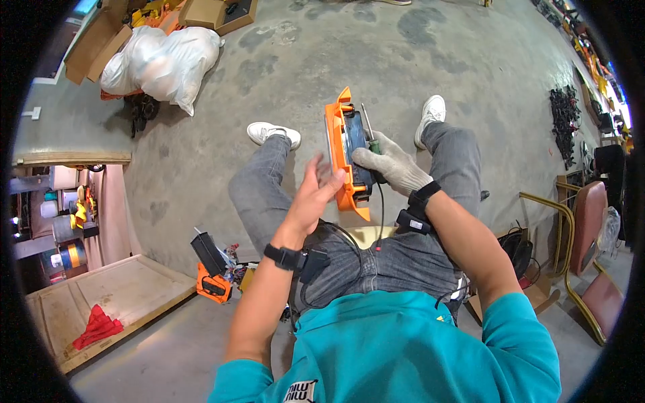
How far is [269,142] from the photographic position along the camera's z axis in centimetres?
66.4

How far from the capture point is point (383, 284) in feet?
1.08

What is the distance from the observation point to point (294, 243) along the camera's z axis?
322mm

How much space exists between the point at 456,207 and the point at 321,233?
278 mm

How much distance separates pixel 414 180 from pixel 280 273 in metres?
0.27

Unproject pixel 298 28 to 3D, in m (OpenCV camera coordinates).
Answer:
(-0.111, -0.803, 0.707)

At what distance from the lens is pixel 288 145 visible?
0.71 m

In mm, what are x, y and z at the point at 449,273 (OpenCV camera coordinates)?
(248, 143, 330)

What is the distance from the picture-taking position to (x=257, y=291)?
29.6 cm

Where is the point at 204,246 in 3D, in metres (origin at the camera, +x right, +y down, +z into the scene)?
(-0.528, 0.203, 0.799)

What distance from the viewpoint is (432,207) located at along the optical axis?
12.64 inches

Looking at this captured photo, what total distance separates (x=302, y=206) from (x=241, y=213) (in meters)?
0.20

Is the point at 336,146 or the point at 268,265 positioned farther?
the point at 336,146

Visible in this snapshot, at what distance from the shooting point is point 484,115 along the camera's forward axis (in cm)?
59.0

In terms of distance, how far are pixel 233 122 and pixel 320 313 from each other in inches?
33.84

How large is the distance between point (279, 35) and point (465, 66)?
0.84 metres

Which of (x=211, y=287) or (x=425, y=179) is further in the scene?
(x=211, y=287)

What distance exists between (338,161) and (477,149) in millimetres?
300

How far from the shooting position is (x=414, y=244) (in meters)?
0.37

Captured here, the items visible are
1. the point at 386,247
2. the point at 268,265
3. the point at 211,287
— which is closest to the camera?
the point at 268,265

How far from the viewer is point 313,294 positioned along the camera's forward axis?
37.0 cm

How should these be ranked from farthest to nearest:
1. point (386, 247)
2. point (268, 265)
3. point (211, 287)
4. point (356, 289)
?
point (211, 287)
point (386, 247)
point (356, 289)
point (268, 265)
